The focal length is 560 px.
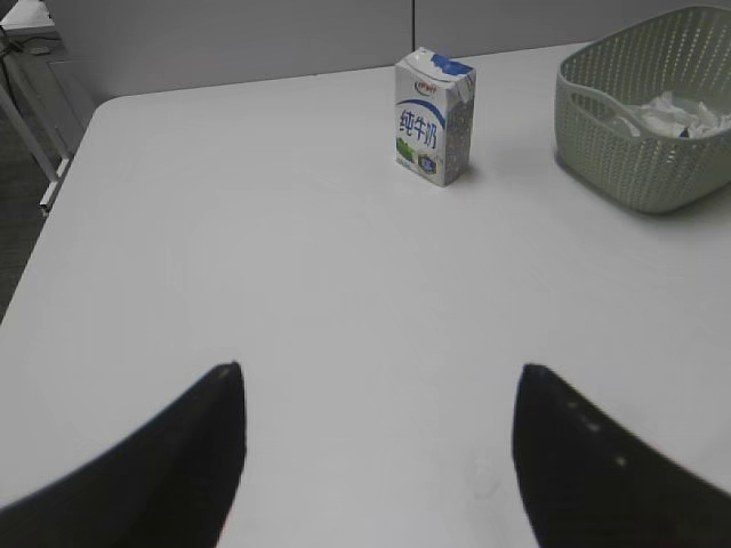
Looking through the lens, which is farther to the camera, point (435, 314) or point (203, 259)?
point (203, 259)

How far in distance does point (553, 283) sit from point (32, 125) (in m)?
1.85

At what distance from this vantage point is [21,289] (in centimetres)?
46.6

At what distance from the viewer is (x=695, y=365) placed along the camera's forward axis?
36.9cm

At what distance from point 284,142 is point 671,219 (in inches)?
14.42

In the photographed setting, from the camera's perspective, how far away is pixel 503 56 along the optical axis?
0.68 m

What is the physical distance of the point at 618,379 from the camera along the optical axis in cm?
36.5

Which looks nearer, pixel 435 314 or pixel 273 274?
pixel 435 314

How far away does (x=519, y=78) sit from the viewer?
643 millimetres

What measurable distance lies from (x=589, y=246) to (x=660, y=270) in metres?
0.05

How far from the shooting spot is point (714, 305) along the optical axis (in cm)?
39.8

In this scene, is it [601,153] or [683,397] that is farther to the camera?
[601,153]

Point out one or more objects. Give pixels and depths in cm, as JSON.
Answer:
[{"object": "paper", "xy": [681, 114], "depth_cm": 56.3}]

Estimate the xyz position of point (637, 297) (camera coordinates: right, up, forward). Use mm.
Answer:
(198, -31, 411)

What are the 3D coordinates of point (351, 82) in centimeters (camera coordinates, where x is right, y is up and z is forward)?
(-1.7, 20.2, 66.0)

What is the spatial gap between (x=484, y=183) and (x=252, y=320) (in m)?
0.24

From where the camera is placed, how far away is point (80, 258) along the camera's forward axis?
19.13 inches

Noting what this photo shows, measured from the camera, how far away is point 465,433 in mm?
348
